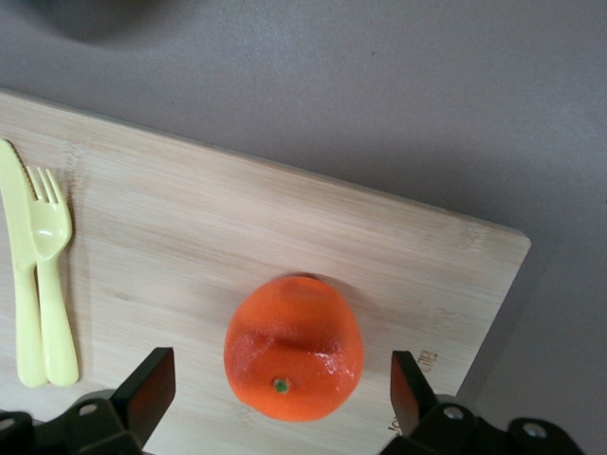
If I'm looking through this camera, how far away is the cutting board?
Answer:
Approximately 0.222 meters.
what is distance of the orange to the camera
Answer:
Approximately 0.175 meters.
Quick check: width of the orange?
Answer:
Approximately 0.073 meters.
